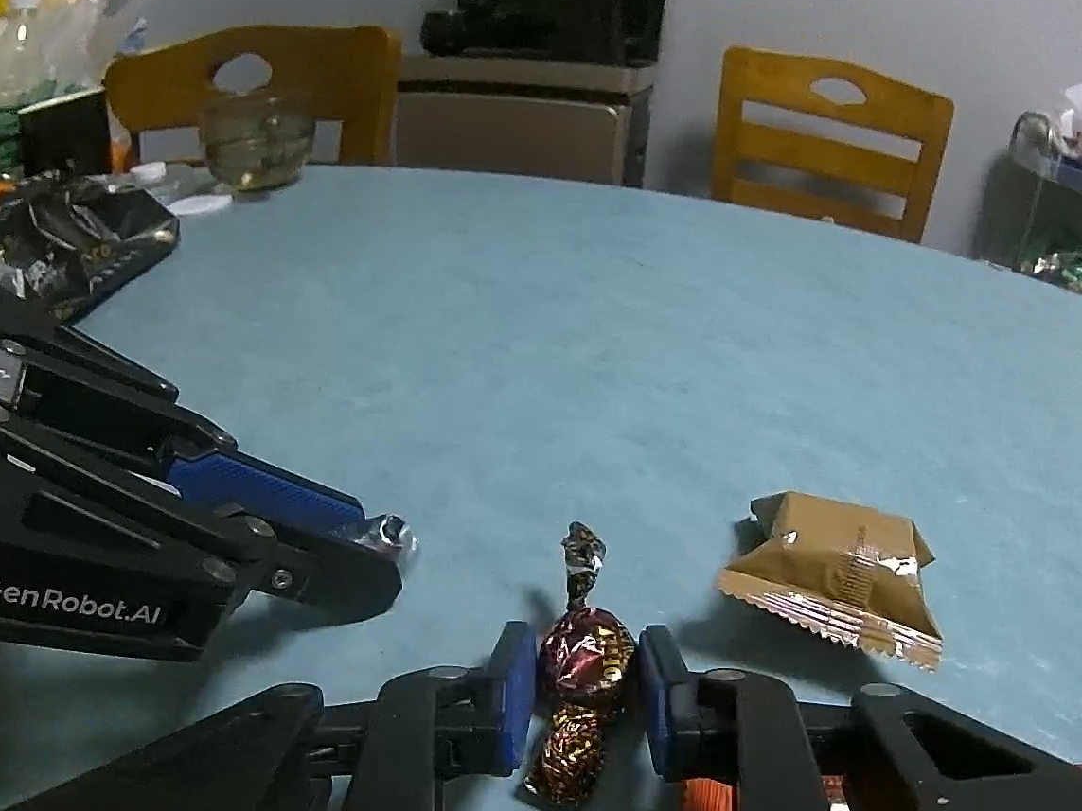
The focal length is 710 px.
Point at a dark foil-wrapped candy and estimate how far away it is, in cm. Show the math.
Pixel: (587, 648)
Edge pixels: (539, 657), (627, 677)
Size in pixels = √((627 − 539)² + (677 − 657)²) = 90 px
True size ≈ 1.8 cm
Distance from the camera = focal length × true size ÷ size in pixels = 710 × 1.8 ÷ 90 = 14.2 cm
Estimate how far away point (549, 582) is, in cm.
21.0
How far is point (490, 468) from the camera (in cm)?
25.3
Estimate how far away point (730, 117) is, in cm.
114.9
